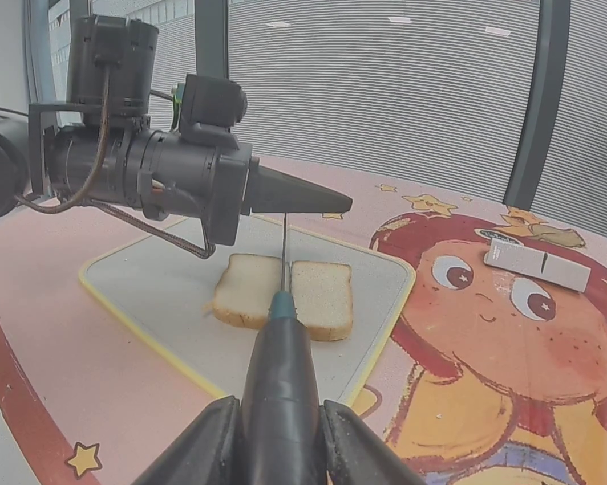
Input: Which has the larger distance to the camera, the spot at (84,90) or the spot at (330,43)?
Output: The spot at (330,43), I'd say.
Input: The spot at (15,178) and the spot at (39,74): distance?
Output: I'd say 3176 mm.
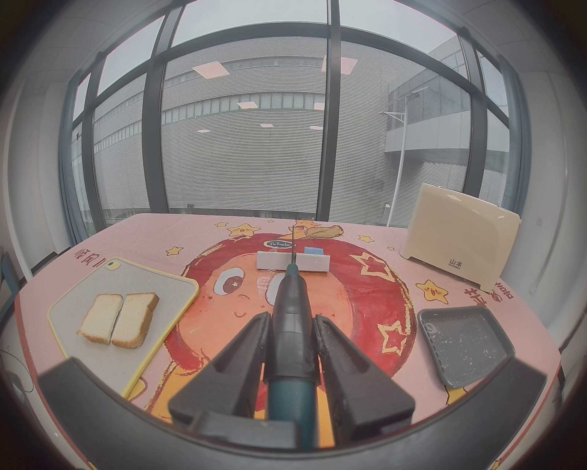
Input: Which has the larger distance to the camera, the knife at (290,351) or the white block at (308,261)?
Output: The white block, I'd say.
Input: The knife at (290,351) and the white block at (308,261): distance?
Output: I'd say 188 mm.
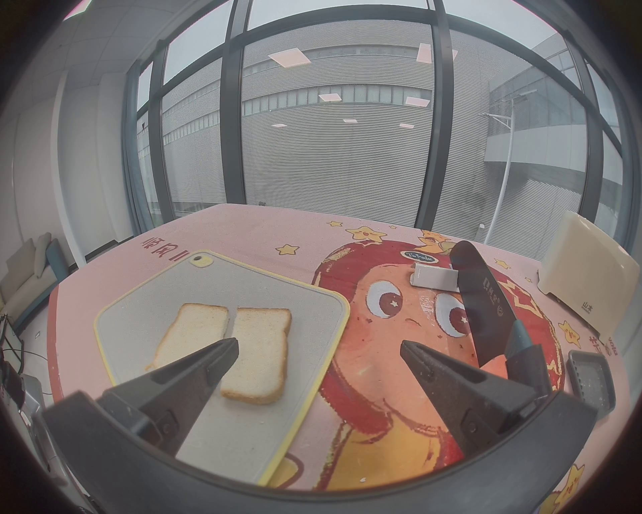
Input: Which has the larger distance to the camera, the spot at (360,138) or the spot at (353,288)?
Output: The spot at (360,138), I'd say.
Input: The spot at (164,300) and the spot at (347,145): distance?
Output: I'd say 1216 mm.
